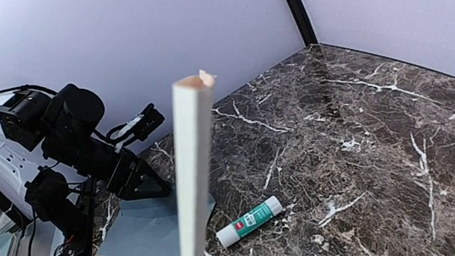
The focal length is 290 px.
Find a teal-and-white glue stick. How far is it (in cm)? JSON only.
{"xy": [270, 208], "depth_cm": 34.9}
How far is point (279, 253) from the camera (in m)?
0.314
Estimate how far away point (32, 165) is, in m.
0.512
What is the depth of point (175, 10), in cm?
64.5
